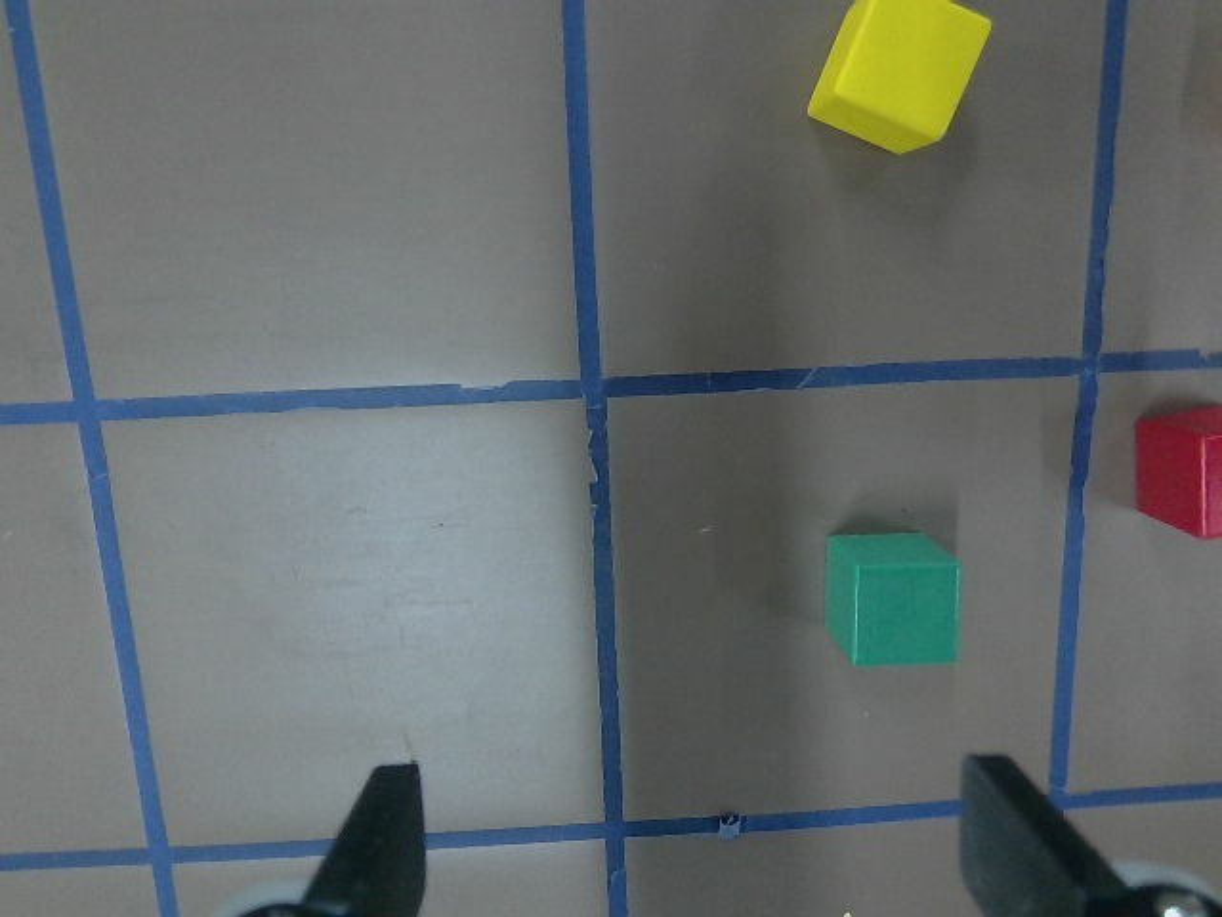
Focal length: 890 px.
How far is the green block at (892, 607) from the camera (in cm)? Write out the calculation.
Physical size ~ 6.3 cm
Endpoints: (892, 533), (892, 663)
Size in the image = 663 - 533 = 130 px
Depth = focal length * physical size / size in the image = 890 * 6.3 / 130 = 43.1 cm
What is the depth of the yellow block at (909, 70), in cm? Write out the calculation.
Physical size ~ 5.6 cm
Endpoints: (837, 40), (962, 93)
Size in the image = sqrt((962 - 837)**2 + (93 - 40)**2) = 136 px
Depth = focal length * physical size / size in the image = 890 * 5.6 / 136 = 36.6 cm
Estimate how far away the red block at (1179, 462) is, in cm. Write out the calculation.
Physical size ~ 5.5 cm
Endpoints: (1179, 413), (1179, 528)
Size in the image = 528 - 413 = 115 px
Depth = focal length * physical size / size in the image = 890 * 5.5 / 115 = 42.6 cm
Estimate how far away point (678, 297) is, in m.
0.418
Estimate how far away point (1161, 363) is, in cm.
43.4
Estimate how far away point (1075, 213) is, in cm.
41.7
